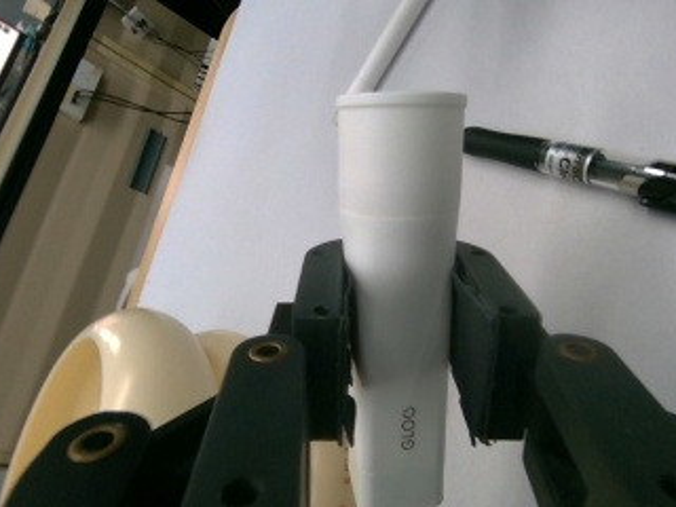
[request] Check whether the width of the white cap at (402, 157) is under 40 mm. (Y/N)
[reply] Y
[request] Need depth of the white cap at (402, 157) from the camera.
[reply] The depth of the white cap at (402, 157) is 79 mm.
